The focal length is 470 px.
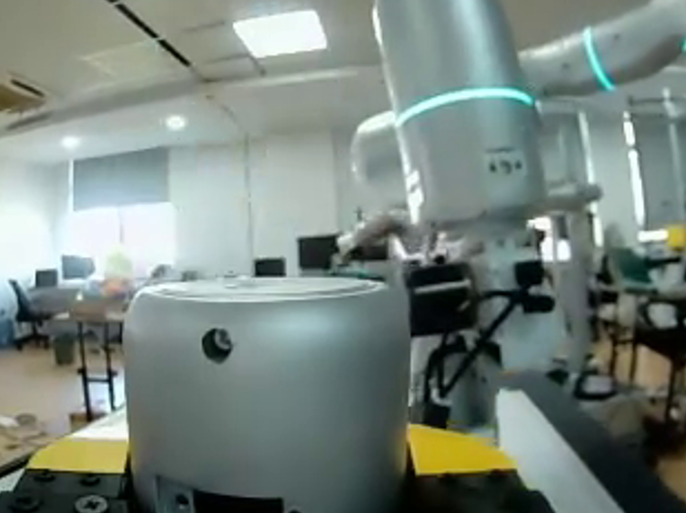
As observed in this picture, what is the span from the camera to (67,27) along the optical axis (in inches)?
98.56

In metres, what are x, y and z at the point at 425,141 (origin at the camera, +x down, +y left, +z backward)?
(-0.071, -0.052, -0.284)

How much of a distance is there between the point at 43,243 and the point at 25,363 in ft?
5.940

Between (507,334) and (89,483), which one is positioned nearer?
(89,483)

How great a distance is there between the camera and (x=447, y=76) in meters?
0.271

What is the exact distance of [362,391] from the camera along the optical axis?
0.073 metres

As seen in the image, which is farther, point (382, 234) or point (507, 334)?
point (382, 234)

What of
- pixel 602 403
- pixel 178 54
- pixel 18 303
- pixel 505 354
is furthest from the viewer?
pixel 18 303

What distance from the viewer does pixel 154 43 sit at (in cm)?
302.3

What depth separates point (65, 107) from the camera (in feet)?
12.874

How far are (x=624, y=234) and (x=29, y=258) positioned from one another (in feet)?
22.422

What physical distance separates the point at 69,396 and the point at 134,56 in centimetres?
268.2

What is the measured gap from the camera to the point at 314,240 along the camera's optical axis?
4.757m

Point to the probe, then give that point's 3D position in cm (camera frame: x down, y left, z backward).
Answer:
(269, 503), at (4.0, 1.1, -6.8)

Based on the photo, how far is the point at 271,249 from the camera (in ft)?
15.983

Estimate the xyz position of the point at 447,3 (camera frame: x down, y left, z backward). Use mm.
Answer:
(-162, -73, -270)

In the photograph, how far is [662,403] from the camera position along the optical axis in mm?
1909

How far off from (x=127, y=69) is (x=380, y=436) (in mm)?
4095
